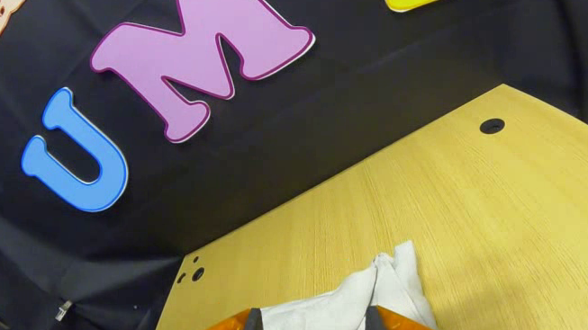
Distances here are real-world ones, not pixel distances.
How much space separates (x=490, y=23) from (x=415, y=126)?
361 millimetres

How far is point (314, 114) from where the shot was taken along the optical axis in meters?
0.58

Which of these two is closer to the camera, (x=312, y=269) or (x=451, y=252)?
(x=451, y=252)

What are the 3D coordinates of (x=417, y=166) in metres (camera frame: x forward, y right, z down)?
(0.560, 0.255, 0.001)

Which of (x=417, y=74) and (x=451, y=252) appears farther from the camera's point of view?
(x=417, y=74)

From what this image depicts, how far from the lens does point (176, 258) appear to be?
2.737ft

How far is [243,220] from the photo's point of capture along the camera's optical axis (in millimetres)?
765

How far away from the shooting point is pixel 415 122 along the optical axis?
2.109ft

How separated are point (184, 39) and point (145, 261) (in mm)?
745

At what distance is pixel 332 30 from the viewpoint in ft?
1.54

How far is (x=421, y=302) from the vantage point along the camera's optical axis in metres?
0.28

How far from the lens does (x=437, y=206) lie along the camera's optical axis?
0.44 m

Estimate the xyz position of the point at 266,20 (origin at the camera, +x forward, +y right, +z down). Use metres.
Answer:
(0.438, -0.050, -0.284)

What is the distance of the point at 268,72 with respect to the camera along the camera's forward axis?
0.50 m

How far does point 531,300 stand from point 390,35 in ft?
1.80

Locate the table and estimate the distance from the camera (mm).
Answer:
(523, 218), 306 mm

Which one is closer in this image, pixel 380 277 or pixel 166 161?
pixel 380 277

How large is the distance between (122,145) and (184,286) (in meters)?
0.52
